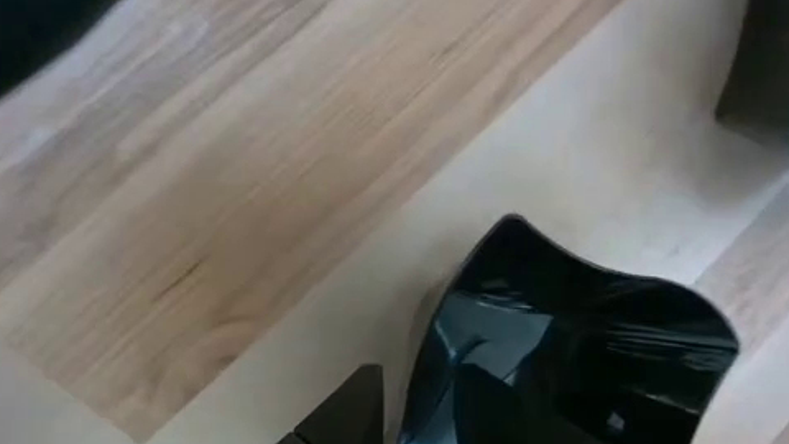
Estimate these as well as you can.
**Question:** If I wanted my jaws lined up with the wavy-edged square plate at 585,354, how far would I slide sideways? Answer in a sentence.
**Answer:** The side offset from the fingertips to the wavy-edged square plate at 585,354 works out to 0.049 m right.

